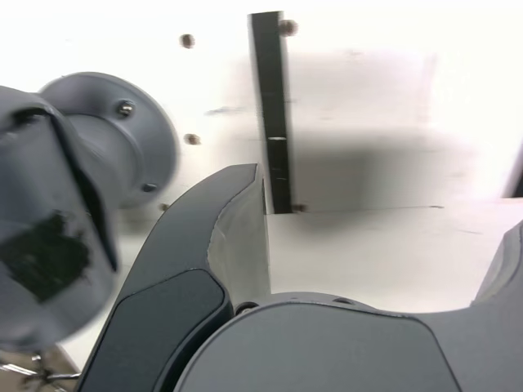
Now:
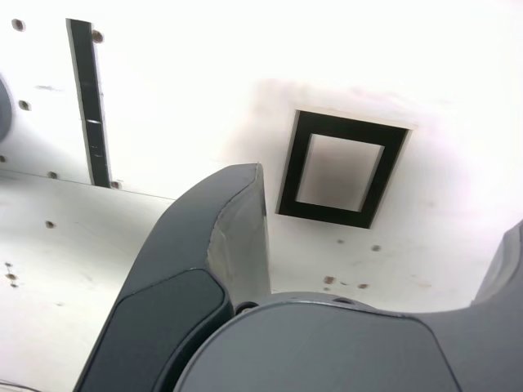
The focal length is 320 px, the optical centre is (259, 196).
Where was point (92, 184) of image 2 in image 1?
[271, 212]
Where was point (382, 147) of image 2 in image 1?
out of view
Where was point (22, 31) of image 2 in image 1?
[190, 47]
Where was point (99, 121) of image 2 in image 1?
[283, 136]
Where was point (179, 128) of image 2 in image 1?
[388, 121]
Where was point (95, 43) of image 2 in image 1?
[283, 37]
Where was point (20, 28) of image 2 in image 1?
[188, 43]
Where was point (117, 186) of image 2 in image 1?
[302, 209]
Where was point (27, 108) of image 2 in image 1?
[194, 141]
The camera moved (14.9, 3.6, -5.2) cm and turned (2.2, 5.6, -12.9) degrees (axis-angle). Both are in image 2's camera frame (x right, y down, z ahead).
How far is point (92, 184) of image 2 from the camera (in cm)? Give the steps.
Same point in image 1: (271, 212)
Lens distortion: small
Without the rotation = (271, 212) rotated by (-2.2, -5.6, 12.9) degrees = (235, 223)
Disparity in x = 235 − 92 = 143 px
Pixels from centre = 235 − 259 = -24 px
Depth = (focal length × move right − pixels from centre × move ahead) ÷ disparity = (320 × 14.9 − (-24) × (-5.2)) ÷ 143 = (4768 − 124.8) ÷ 143 = 4643.2 ÷ 143 = 32.5 cm
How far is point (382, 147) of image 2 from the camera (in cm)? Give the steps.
Same point in image 1: out of view, so can't triangulate
Depth ≈ 28.0 cm
